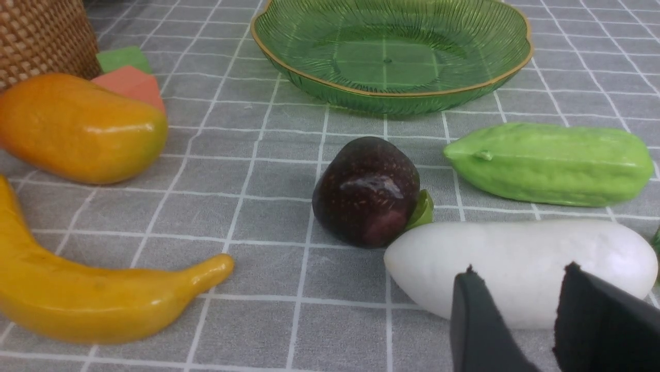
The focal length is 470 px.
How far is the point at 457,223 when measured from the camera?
0.232 meters

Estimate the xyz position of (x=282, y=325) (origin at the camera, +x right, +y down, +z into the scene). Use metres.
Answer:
(-0.029, 0.067, 0.239)

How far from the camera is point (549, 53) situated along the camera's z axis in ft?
1.514

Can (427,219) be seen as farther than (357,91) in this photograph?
No

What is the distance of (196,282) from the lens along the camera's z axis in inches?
9.39

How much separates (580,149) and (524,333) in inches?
4.50

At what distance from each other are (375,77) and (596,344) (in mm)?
354

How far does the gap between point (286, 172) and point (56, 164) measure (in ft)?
0.467

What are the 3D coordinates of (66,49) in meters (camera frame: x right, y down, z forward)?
(-0.217, -0.115, 0.374)

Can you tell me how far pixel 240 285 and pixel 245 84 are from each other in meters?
0.217

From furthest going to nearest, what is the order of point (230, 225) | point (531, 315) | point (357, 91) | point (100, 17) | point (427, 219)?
point (100, 17) > point (357, 91) > point (230, 225) > point (427, 219) > point (531, 315)

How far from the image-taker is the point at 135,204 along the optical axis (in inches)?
11.85

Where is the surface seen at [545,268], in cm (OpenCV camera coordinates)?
(9.0, 3.3, 20.6)

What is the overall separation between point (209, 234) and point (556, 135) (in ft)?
0.713

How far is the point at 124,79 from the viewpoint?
0.347m

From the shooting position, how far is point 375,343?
0.232 meters

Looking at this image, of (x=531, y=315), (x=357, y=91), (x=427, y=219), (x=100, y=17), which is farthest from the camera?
(x=100, y=17)

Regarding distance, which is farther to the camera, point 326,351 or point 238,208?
point 238,208

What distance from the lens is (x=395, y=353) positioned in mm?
229

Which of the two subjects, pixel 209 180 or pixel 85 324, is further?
pixel 209 180

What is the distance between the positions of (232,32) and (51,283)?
0.347 metres

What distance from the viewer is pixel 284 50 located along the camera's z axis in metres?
0.442

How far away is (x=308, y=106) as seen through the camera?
38.9cm
